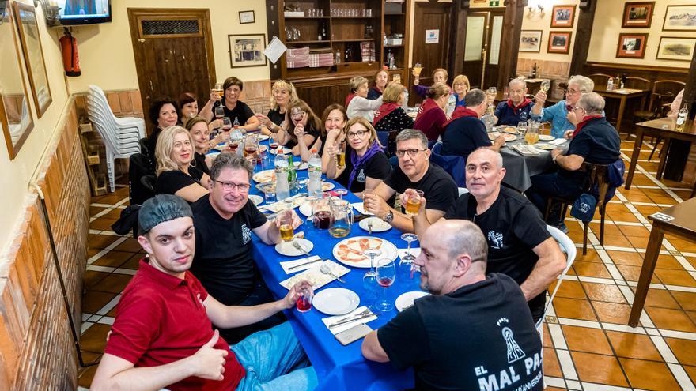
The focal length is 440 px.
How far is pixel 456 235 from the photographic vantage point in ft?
5.25

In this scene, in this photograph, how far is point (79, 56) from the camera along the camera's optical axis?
19.3 ft

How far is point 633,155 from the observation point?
553cm

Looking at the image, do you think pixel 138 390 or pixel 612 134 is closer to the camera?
pixel 138 390

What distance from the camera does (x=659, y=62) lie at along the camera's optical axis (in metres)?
8.15

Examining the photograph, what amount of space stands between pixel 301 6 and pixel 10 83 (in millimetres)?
5935

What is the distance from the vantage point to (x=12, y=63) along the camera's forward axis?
7.81 feet

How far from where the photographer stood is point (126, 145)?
5.78 meters

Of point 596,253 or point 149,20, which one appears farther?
point 149,20

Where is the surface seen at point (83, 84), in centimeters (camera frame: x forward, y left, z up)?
(599, 357, 150)

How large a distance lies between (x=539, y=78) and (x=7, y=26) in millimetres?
9594

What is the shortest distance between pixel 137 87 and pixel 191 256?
214 inches

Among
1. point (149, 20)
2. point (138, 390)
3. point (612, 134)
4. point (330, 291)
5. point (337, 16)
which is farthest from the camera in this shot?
point (337, 16)

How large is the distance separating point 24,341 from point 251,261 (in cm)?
107

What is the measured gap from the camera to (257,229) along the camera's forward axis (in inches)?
99.4

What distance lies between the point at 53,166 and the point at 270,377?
205 centimetres

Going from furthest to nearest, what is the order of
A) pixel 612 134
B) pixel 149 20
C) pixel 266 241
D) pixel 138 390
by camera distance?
pixel 149 20 → pixel 612 134 → pixel 266 241 → pixel 138 390

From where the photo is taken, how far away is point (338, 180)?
394cm

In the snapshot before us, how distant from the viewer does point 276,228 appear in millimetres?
2488

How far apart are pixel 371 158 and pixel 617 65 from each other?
757 centimetres

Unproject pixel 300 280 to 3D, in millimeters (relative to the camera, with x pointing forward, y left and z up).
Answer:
(2096, 222, -399)

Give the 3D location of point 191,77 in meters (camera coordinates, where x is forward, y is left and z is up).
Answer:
(6.70, 2.37, 1.79)

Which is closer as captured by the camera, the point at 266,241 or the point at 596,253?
the point at 266,241
